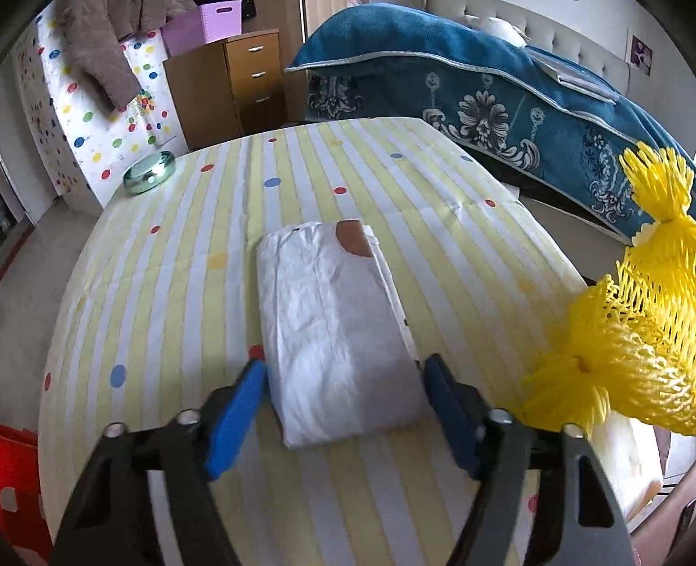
- Which is at a greater distance from the camera, point (391, 70) or point (319, 444)?
- Point (391, 70)
- I'd like the distance from the camera to point (116, 341). (in centimeters)
- 12.3 centimetres
- Estimate how far from the lens point (359, 153) is. (in centimeters)
- 24.1 centimetres
